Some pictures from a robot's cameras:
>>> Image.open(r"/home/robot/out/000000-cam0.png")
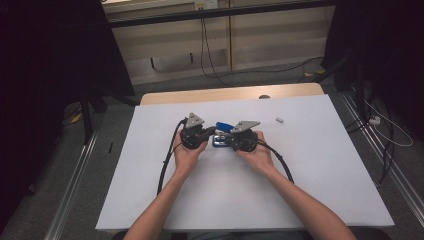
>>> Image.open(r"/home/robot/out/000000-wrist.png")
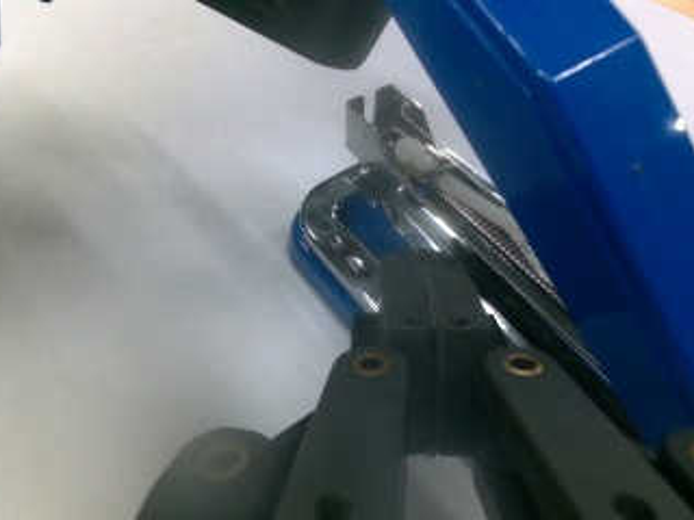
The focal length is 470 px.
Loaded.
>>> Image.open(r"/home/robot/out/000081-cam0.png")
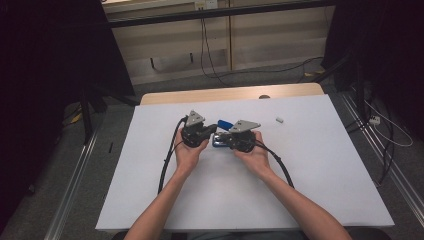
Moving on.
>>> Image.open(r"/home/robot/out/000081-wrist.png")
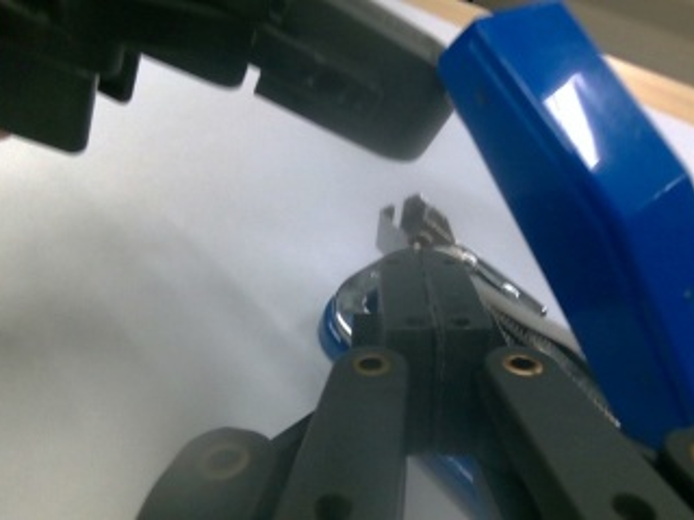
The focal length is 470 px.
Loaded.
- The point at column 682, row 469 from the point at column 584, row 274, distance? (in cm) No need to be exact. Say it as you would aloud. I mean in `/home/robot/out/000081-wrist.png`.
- five centimetres
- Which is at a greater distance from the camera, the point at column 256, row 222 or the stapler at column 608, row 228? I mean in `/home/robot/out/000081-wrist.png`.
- the point at column 256, row 222
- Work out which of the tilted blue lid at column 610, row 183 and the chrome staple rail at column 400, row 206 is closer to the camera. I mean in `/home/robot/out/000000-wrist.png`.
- the tilted blue lid
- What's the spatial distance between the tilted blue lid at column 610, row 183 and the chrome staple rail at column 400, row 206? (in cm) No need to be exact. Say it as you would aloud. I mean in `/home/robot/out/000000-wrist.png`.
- six centimetres
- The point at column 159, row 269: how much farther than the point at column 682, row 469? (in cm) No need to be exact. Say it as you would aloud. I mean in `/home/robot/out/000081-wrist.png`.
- thirteen centimetres
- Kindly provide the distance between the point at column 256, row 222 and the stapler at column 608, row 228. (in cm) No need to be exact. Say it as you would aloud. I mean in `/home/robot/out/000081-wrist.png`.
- fourteen centimetres
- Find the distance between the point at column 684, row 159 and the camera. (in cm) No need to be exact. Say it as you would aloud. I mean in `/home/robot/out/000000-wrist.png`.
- six centimetres
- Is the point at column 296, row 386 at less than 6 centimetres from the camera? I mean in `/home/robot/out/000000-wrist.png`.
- no
